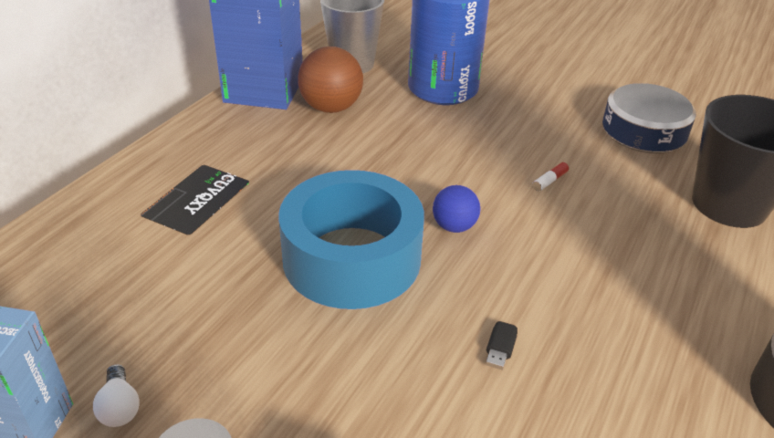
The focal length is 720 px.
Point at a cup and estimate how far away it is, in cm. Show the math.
Position in the image: (354, 27)
Edges: (327, 36), (378, 36)
Span in pixels = 378 - 327 = 51 px
Actual span ≈ 5.6 cm
Distance = focal length × actual span / span in pixels = 720 × 5.6 / 51 = 79.1 cm
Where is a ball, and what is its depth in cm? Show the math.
Position in the image: (456, 208)
Edges: (456, 185), (456, 232)
Span in pixels = 232 - 185 = 47 px
Actual span ≈ 3.8 cm
Distance = focal length × actual span / span in pixels = 720 × 3.8 / 47 = 58.2 cm
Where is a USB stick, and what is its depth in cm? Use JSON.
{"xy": [501, 344], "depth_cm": 50.1}
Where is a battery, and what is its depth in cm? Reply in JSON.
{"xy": [550, 176], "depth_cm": 65.6}
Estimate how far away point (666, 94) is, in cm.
72.7
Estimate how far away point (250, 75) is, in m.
0.731
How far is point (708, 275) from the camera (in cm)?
57.5
